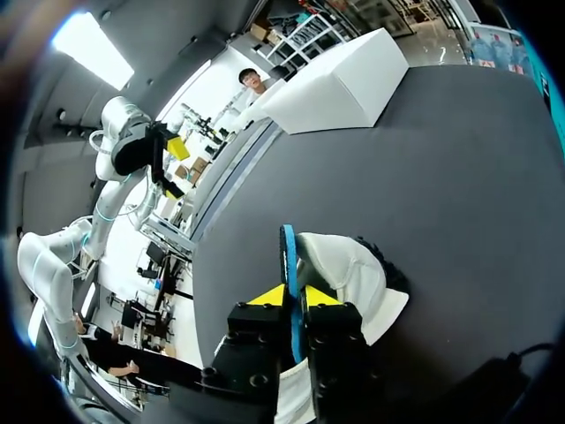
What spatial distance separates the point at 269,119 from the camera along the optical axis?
3.592 ft

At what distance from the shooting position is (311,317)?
0.245 feet

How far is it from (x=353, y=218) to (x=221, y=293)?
36.5cm

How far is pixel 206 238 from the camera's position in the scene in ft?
2.420

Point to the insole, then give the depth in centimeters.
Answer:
(290, 265), 10.7 centimeters

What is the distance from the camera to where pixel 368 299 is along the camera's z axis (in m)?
0.118

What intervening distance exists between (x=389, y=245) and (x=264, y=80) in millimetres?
2122

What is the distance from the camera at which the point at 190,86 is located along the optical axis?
10.066 feet

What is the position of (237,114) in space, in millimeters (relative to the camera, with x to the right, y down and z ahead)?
(-1224, -2152, 3308)

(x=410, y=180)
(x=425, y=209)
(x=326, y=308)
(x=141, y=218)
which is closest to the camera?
(x=326, y=308)

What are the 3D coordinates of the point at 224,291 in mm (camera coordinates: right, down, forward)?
(-173, 179, 404)

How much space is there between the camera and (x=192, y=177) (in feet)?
12.318

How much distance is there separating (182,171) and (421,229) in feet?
14.793

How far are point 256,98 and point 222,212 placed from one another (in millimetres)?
1482

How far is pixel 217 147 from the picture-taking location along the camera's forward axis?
3.378 m

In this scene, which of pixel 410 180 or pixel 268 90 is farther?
pixel 268 90

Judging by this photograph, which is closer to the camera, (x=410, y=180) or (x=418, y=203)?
(x=418, y=203)

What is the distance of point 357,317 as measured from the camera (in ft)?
0.240
